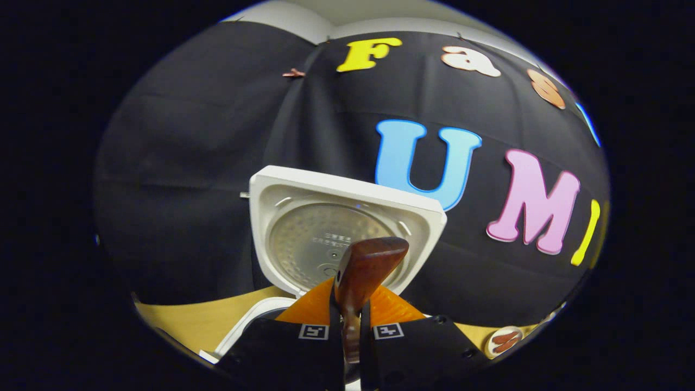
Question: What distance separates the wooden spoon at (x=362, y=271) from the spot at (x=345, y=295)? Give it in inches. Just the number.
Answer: 1

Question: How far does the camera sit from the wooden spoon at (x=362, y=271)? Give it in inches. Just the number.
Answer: 3

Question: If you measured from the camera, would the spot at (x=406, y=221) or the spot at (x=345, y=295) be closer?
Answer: spot at (x=345, y=295)

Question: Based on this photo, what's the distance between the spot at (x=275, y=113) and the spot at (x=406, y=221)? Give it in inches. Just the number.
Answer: 32

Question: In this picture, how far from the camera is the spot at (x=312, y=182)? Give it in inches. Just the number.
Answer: 6

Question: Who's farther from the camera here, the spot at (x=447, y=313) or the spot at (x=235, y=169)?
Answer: spot at (x=235, y=169)

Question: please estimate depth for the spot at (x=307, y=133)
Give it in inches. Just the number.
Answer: 26

